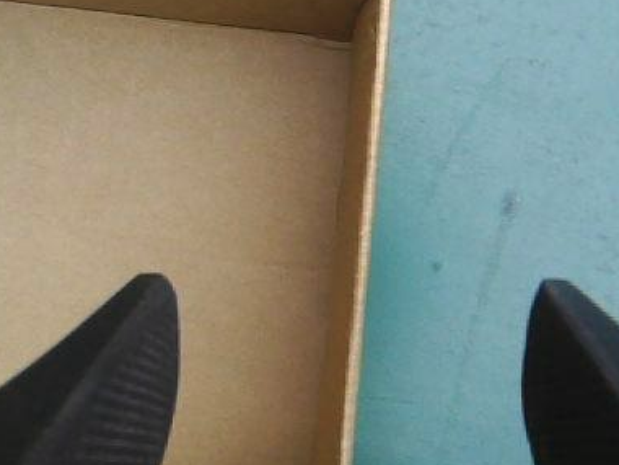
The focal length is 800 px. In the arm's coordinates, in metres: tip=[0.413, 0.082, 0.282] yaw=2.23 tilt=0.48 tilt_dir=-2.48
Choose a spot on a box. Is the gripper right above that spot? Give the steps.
Box: at (69, 110)
Where the gripper would land: (343, 262)
Gap right in the image: about -0.108 m
Gap up in the image: about 0.056 m
Image right, in the arm's axes = (cos(yaw), sin(yaw)) = (cos(2.23), sin(2.23)) = (-0.612, 0.790)
Image up, in the arm's axes = (-sin(yaw), cos(yaw)) = (-0.790, -0.612)
Move = gap right * image right + gap up * image up = -0.108 * (-0.612, 0.790) + 0.056 * (-0.790, -0.612) = (0.022, -0.120) m
Goal = tip + move = (0.413, 0.082) + (0.022, -0.120) = (0.435, -0.038) m
Length of the move = sqrt(0.022^2 + (-0.120)^2) = 0.122 m
Lined up (within 0.02 m)? 0.122 >= 0.02, so no
